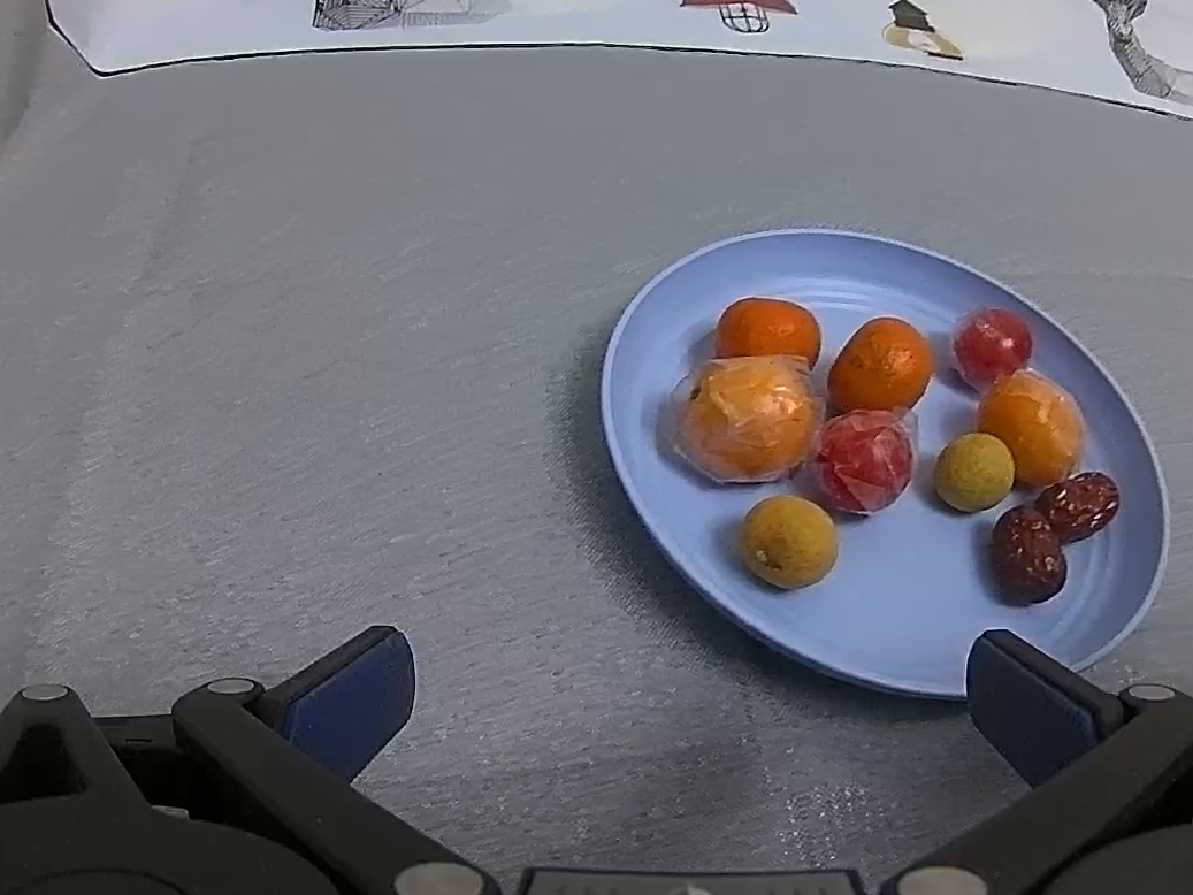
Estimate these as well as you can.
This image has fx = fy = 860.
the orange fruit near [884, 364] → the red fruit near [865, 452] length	4 centimetres
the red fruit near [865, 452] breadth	3 centimetres
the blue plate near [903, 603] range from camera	25 centimetres
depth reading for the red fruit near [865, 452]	26 centimetres
